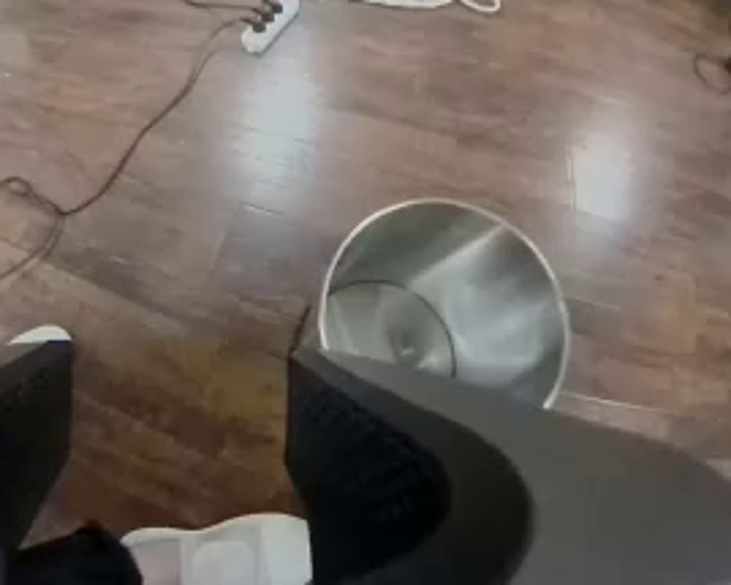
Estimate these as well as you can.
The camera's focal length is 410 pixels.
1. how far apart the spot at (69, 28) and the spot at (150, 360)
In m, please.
Approximately 0.879 m.
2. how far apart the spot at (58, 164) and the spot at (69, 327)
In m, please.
Approximately 0.334 m.
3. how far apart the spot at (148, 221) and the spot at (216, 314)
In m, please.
Approximately 0.201 m.
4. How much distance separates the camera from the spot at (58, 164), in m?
Approximately 0.602 m.
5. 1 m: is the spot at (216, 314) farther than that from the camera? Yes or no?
No.
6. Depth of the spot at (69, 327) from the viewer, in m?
Approximately 0.543 m.
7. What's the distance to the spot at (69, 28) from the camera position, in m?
Approximately 0.694 m.
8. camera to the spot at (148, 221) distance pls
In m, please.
Approximately 0.616 m.
